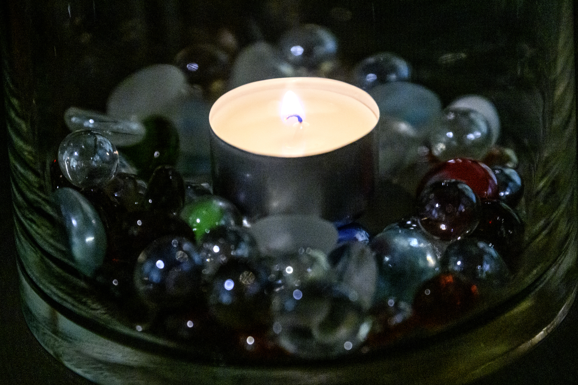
i need the depth for the tealight candle
0.249 meters.
Any idea how far the tealight candle near <294, 148> is from pixel <497, 33>?
0.065 meters.
depth of pixel <394, 50>
0.291 meters.
need distance pixel <363, 23> to pixel <394, 50>
0.014 meters.
